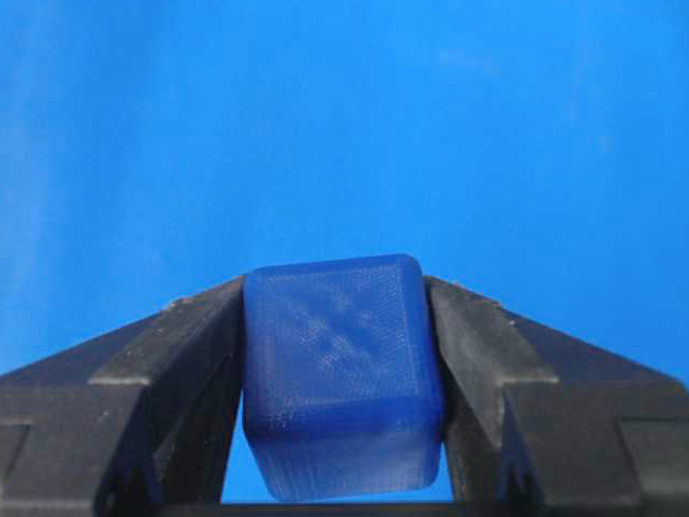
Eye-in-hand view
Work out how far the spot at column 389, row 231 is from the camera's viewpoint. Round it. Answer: 0.29 metres.
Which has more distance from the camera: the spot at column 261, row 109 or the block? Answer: The spot at column 261, row 109.
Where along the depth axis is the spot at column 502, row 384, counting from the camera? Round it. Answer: 0.10 metres.
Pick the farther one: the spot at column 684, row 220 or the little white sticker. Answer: Not in this picture.
